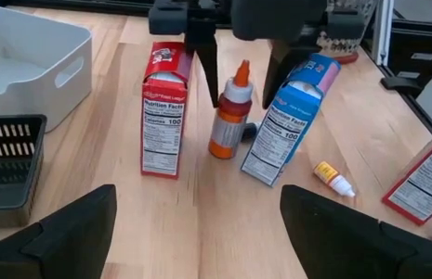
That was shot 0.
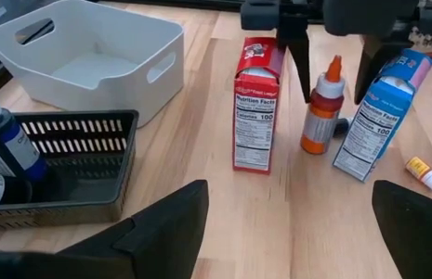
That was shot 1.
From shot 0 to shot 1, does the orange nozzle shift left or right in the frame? right
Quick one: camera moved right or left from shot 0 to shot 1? left
